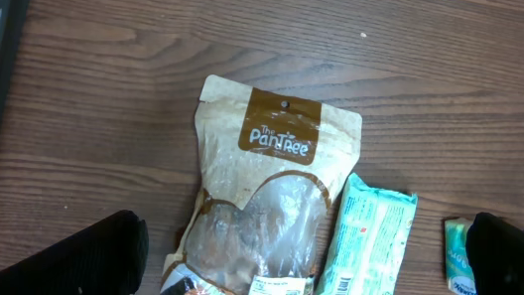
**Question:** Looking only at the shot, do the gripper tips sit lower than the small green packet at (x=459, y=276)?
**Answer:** No.

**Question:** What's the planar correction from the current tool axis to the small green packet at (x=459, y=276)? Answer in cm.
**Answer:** 16.6 centimeters right, then 21.7 centimeters down.

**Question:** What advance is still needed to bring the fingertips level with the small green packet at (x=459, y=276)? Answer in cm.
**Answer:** 15.0 centimeters.

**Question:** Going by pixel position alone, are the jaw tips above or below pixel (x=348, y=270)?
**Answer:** Above.

